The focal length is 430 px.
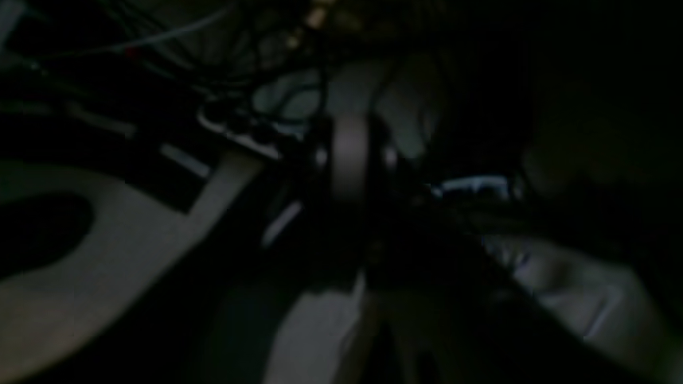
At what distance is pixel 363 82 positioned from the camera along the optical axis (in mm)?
813

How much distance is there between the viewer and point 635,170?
863mm

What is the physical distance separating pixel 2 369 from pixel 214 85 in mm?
564

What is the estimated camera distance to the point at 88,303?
2.312 feet

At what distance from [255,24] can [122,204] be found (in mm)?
401

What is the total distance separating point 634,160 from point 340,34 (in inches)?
25.09

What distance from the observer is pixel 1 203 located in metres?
0.699

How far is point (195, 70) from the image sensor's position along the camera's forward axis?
2.519 feet

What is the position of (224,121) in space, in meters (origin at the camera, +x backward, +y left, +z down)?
(-0.669, 0.183, -0.111)

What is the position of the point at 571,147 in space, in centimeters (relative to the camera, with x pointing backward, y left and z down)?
(-85.3, -45.5, -8.9)

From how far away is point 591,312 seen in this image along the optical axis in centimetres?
81.8

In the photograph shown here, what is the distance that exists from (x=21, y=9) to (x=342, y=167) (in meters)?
0.844

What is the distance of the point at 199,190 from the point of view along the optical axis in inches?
28.74

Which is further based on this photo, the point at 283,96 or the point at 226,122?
the point at 283,96

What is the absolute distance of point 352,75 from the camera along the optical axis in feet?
2.663

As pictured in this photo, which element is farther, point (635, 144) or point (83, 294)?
point (635, 144)

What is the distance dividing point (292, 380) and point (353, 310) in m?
0.153

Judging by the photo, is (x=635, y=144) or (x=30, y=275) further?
(x=635, y=144)

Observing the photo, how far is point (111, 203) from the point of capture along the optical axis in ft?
2.381

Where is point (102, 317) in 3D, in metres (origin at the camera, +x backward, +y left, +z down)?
(-0.706, 0.388, 0.203)

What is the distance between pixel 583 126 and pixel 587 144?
36 mm
